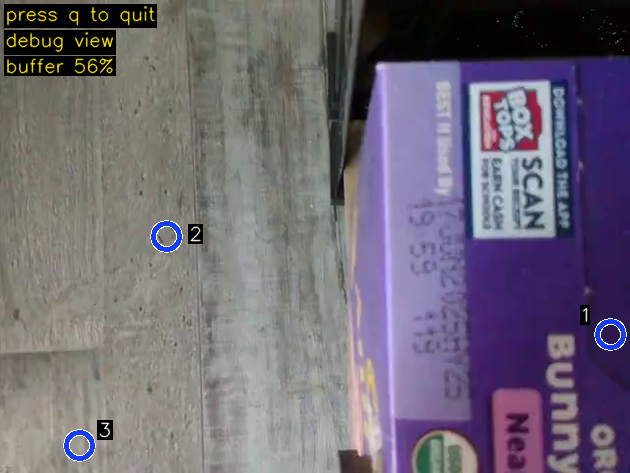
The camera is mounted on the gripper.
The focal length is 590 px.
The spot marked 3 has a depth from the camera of 14 inches.
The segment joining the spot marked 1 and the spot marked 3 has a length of 13 inches.
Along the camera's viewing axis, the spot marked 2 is 14 inches out.
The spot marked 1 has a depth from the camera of 4 inches.
